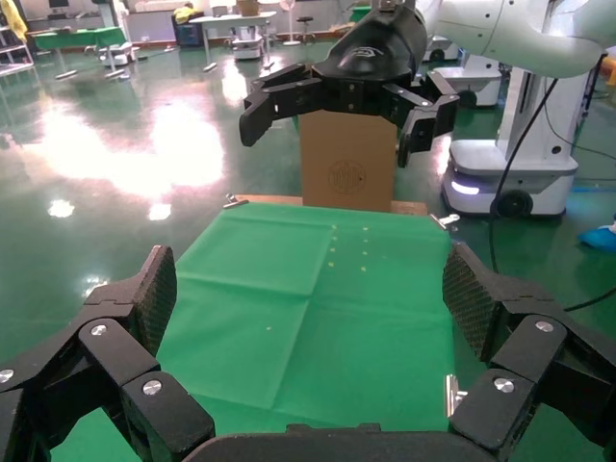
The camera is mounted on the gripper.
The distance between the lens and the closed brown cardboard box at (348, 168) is 192 centimetres.
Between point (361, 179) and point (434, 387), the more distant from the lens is point (361, 179).
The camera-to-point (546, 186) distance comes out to 235 centimetres.
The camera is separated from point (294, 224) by 109 centimetres.
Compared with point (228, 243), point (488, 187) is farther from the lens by 140 centimetres.
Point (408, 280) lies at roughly 91 centimetres from the camera.
